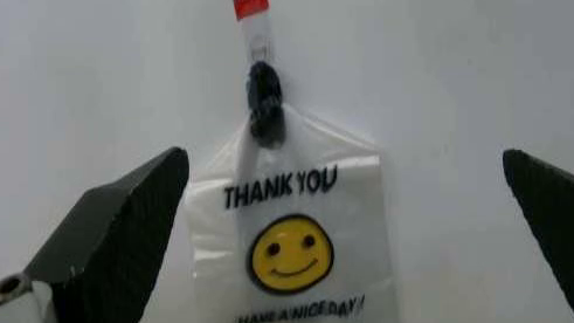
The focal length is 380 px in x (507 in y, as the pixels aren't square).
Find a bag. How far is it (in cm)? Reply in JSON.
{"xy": [294, 287], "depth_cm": 57.0}
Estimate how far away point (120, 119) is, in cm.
59.7
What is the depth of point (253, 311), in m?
0.58
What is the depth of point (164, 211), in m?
0.11
